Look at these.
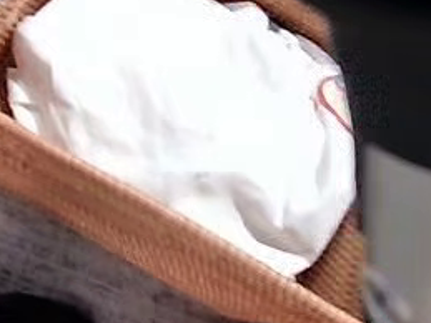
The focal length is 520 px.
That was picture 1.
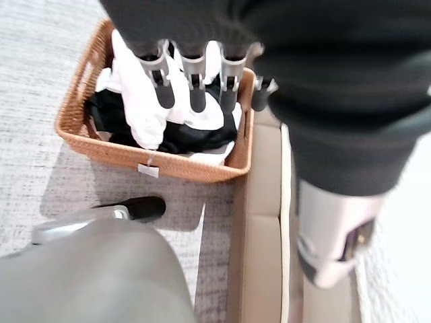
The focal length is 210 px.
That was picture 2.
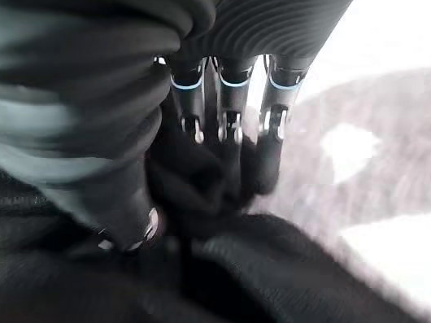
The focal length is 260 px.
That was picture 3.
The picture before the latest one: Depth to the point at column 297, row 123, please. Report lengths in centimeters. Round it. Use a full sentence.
The camera is separated from the point at column 297, row 123 by 6 centimeters.
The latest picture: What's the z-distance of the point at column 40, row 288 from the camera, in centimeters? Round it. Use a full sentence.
The point at column 40, row 288 has a depth from the camera of 9 centimeters.
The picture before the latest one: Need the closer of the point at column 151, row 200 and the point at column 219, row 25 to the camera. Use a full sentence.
Between the point at column 151, row 200 and the point at column 219, row 25, the one more in the foreground is the point at column 219, row 25.
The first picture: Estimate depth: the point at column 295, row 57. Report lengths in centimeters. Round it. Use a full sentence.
The depth at the point at column 295, row 57 is 50 centimeters.
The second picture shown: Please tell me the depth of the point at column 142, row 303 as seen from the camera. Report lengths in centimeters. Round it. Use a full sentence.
The z-distance from the camera to the point at column 142, row 303 is 17 centimeters.
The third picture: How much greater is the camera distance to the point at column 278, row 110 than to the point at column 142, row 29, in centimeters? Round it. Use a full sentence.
From the camera, the point at column 278, row 110 is more distant than the point at column 142, row 29 by 8 centimeters.
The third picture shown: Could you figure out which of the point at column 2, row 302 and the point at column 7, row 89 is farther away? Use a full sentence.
Of the point at column 2, row 302 and the point at column 7, row 89, the one with the larger depth is the point at column 2, row 302.
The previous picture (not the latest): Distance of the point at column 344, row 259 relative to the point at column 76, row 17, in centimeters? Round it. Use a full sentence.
In the real scene, the point at column 76, row 17 and the point at column 344, row 259 are separated by 89 centimeters, point to point.
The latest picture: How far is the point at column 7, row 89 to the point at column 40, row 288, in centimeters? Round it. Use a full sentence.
Between the point at column 7, row 89 and the point at column 40, row 288, the distance is 7 centimeters.
